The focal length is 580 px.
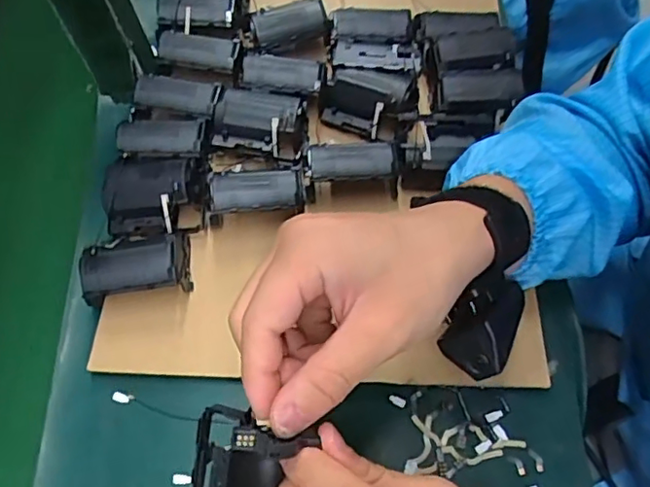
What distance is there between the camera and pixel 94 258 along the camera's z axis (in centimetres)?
38.1

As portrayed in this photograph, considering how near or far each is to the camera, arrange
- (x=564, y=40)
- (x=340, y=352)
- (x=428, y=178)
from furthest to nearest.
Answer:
(x=564, y=40) > (x=428, y=178) > (x=340, y=352)

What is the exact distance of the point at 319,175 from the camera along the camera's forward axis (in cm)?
41.2

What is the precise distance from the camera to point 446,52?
1.479ft

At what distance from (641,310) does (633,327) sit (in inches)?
0.66

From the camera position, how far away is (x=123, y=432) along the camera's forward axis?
37.4 centimetres

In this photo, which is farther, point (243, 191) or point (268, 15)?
point (268, 15)

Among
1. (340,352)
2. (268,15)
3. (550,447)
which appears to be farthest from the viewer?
(268,15)

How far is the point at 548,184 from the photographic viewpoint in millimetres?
333

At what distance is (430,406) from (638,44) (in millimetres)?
289

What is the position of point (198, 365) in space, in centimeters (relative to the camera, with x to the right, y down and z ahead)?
(-8.4, 8.1, 38.4)

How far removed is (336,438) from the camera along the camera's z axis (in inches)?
10.09

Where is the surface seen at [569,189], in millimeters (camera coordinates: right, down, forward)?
(140, -31, 332)

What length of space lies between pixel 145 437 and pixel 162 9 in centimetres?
33.5

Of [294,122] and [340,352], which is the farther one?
[294,122]

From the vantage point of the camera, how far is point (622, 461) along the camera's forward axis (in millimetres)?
464

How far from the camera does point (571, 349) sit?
0.390 m

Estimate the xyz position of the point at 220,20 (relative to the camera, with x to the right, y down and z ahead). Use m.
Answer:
(-0.087, -0.185, 0.480)

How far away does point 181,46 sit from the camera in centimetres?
46.0

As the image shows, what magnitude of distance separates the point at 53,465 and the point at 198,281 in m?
0.147

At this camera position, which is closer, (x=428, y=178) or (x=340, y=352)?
(x=340, y=352)

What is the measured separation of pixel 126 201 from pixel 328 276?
8.49 inches

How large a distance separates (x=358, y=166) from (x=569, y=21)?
53.4 centimetres
